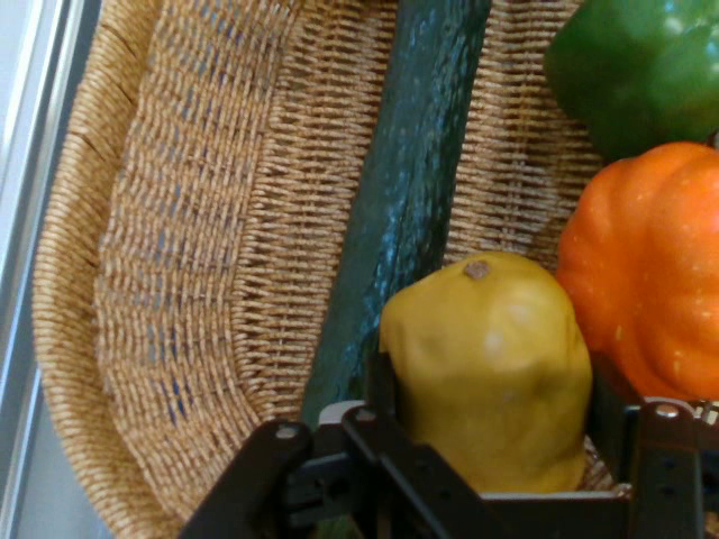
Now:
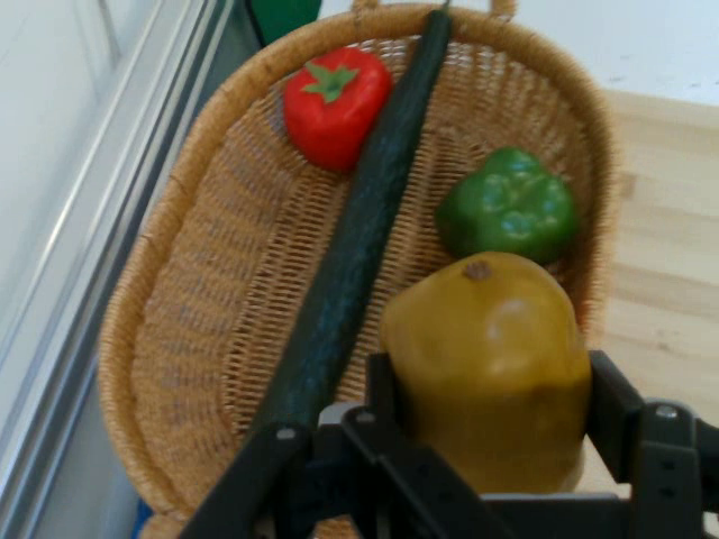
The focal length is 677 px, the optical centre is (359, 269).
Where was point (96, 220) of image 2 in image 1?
[9, 115]
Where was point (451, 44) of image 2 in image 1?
out of view
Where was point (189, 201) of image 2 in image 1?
[140, 66]
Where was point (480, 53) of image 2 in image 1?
out of view
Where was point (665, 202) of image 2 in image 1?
out of view
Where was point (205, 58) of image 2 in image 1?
out of view
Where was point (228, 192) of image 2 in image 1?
[200, 47]
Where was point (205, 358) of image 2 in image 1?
[207, 310]
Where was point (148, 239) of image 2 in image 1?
[83, 137]
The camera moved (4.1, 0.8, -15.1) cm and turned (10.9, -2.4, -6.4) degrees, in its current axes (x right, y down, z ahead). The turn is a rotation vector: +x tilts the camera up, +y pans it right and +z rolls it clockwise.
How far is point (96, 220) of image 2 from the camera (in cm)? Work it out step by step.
Same point in image 1: (9, 115)
Lens distortion: small
Corrected for the turn = (9, 115) rotated by (-10.9, 2.4, 6.4) degrees = (65, 213)
Parallax in x = 65 - 96 = -31 px
Pixels from centre = 65 - 359 = -294 px
Depth = (focal length × move right - pixels from centre × move ahead) / parallax = (677 × 4.1 - (-294) × (-15.1)) / (-31) = (2775.7 - 4439.4) / (-31) = -1663.7 / (-31) = 53.7 cm
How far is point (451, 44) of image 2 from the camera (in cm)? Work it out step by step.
Same point in image 1: out of view, so can't triangulate
Depth ≈ 46.3 cm
